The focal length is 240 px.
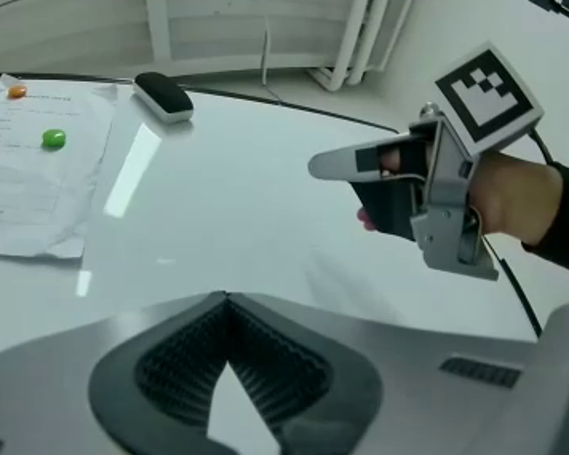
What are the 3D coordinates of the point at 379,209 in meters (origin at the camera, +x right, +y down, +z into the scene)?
(0.098, -0.016, 0.252)

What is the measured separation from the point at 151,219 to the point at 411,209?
0.816 ft

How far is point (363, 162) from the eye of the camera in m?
0.193

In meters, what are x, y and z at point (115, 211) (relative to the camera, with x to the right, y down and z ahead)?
(-0.168, -0.011, 0.206)

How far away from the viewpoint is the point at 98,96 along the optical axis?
267mm

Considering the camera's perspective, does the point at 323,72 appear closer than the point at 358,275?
No

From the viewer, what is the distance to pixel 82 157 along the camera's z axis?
0.692 feet

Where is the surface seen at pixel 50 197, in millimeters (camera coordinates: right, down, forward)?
(-231, -21, 171)

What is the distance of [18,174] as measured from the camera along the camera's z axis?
15.8cm

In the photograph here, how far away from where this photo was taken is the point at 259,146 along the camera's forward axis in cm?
38.4

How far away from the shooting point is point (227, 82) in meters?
1.441

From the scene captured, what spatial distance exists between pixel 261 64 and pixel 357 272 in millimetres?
1572

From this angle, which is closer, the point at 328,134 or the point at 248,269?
the point at 248,269

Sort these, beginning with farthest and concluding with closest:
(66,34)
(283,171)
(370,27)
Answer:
1. (370,27)
2. (66,34)
3. (283,171)

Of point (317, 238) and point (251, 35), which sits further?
point (251, 35)

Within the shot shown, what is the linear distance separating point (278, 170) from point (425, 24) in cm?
185.6

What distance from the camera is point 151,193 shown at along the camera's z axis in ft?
0.778

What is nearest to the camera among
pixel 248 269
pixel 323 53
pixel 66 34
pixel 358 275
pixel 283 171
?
pixel 248 269

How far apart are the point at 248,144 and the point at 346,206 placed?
0.187m

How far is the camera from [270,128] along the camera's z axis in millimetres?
437

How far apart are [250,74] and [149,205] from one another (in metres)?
1.720

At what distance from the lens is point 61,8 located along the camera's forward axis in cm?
61.4

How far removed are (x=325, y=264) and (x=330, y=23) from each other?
202.0cm
